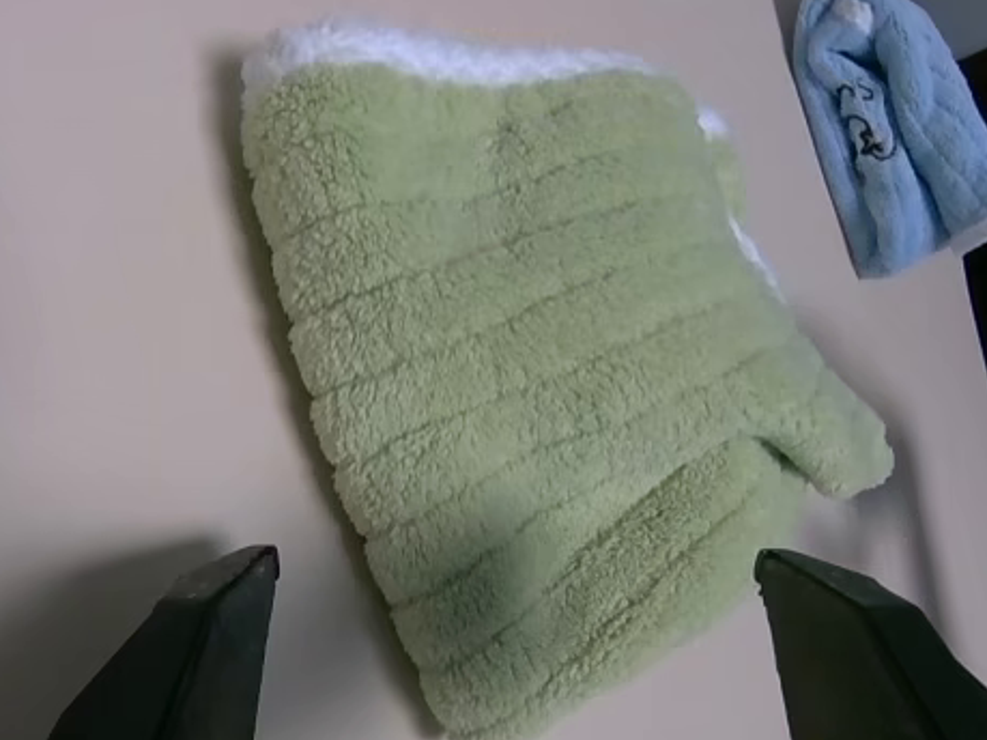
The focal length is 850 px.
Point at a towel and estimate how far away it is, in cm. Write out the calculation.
Pixel: (547, 390)
Opposite edges: (360, 29), (691, 630)
Apparent size = sqrt((691 - 360)^2 + (630 - 29)^2) = 686 px
True size ≈ 12.8 cm
Distance from the camera = focal length * true size / apparent size = 850 * 12.8 / 686 = 15.9 cm
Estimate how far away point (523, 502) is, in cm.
15.3
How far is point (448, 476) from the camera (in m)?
0.146
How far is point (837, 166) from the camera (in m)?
0.433
